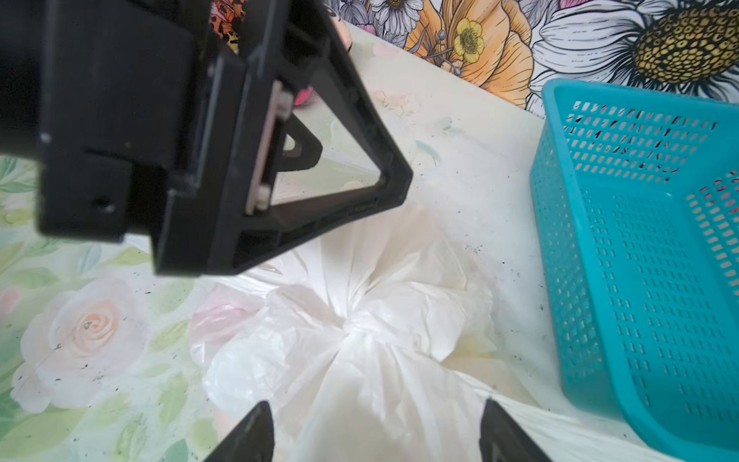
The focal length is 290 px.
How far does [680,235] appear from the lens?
0.351 m

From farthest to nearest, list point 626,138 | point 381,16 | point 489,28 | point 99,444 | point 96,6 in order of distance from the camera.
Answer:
1. point 381,16
2. point 489,28
3. point 626,138
4. point 99,444
5. point 96,6

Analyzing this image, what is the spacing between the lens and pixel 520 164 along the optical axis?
403mm

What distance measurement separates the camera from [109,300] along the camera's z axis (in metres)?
0.274

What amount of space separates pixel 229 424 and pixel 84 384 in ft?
0.418

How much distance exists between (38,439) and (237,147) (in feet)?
1.015

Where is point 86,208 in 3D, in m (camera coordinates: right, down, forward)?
(-0.061, -0.004, 0.064)

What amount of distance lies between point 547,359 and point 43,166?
337 mm

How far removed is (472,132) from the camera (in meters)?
0.432

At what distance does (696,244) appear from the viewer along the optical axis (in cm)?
34.1

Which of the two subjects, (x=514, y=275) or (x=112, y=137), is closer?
(x=112, y=137)

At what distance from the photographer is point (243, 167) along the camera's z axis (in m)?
0.078

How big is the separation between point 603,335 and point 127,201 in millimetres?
242

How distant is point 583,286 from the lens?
21.2 cm

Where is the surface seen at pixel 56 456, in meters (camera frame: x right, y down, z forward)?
(-0.234, 0.157, 0.210)

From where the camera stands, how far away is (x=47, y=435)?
21.7 cm

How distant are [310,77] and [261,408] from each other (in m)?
0.094

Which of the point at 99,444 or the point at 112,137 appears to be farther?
the point at 99,444

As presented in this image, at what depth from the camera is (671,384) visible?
0.256 m

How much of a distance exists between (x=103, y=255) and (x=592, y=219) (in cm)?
56.2

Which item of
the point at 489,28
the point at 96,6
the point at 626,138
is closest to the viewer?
the point at 96,6

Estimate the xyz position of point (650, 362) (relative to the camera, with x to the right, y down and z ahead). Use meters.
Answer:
(0.276, 0.120, 0.266)
